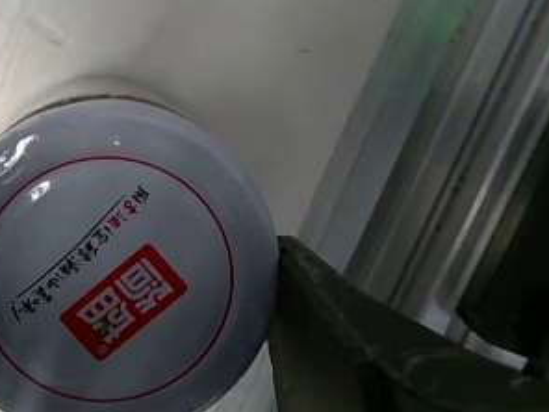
**Please tell me the depth of the jar at (104, 288) as seen from the camera. In inches, please. Roughly is fine.**
About 5 inches

**I'd like the distance from the camera to the spot at pixel (262, 67). In inches, please. Roughly is fine.**
About 9 inches

**What's the distance to the spot at pixel (240, 320) from the camera position, in inches? Roughly is fine.**
About 5 inches

**At what distance from the camera does the spot at pixel (195, 323) appear, in inches? Roughly is fine.**
About 5 inches

**How far away does the spot at pixel (162, 182) sit from the point where this was shot, in inches? Roughly is fine.**
About 5 inches

**Has the spot at pixel (63, 69) got more than 10 inches of space between it and the camera? Yes or no?**
No

